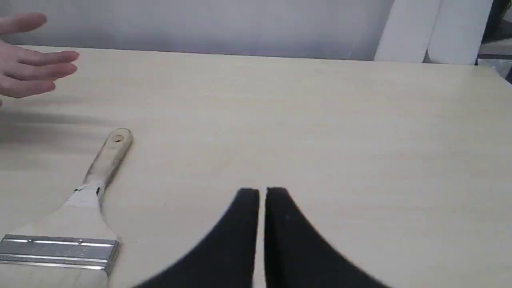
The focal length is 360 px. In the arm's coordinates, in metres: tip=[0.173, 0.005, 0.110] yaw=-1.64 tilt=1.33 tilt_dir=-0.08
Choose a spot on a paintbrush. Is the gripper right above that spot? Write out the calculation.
Paintbrush: pixel (60, 249)
Going straight down, the gripper lands: below the image
Gap right in the image ≈ -0.152 m
Gap up in the image ≈ 0.101 m
Image right, in the arm's axes = (cos(yaw), sin(yaw)) = (cos(-1.64), sin(-1.64)) = (-0.069, -0.998)
Image up, in the arm's axes = (-sin(yaw), cos(yaw)) = (0.998, -0.069)
Move = gap right * image right + gap up * image up = -0.152 * (-0.069, -0.998) + 0.101 * (0.998, -0.069) = (0.111, 0.145) m
Goal = tip + move = (0.173, 0.005) + (0.111, 0.145) = (0.284, 0.150) m
Length of the move = sqrt(0.111^2 + 0.145^2) = 0.183 m
Lined up (within 0.02 m)? 0.183 >= 0.02, so no
